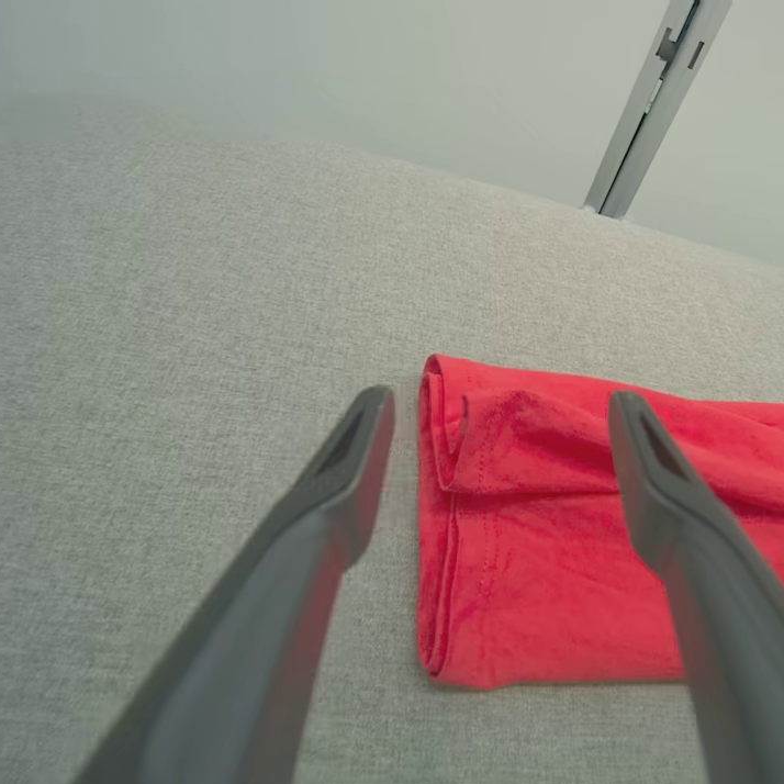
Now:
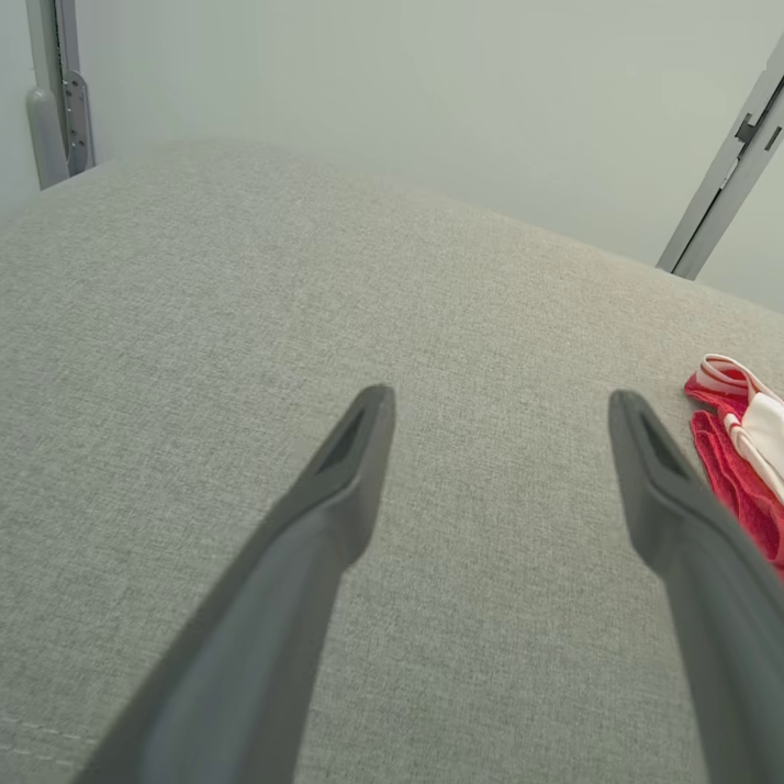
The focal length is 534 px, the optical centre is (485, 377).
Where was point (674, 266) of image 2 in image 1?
[603, 201]
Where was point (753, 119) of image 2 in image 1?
[674, 34]
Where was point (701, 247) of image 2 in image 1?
[630, 177]
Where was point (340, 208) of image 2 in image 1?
[195, 169]
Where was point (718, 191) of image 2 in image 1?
[643, 115]
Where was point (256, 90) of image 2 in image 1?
[108, 32]
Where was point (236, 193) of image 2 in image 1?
[56, 164]
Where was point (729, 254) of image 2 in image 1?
[658, 184]
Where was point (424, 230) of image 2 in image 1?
[302, 188]
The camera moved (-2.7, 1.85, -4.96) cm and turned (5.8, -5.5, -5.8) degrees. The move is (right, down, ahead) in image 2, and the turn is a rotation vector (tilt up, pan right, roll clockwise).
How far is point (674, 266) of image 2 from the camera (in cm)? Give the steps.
Match in image 1: (603, 201)
Lens distortion: small
Without the rotation = (603, 201) rotated by (-5.8, 5.5, 5.8) degrees = (669, 270)
Shift in x = 669 - 674 = -5 px, too small to triangulate
Estimated depth ≈ 90.6 cm
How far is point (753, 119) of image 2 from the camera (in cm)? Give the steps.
Match in image 1: (674, 34)
Lens distortion: small
Without the rotation = (674, 34) rotated by (-5.8, 5.5, 5.8) degrees = (752, 116)
Shift in y = 116 - 119 = -3 px, too small to triangulate
Estimated depth ≈ 76.3 cm
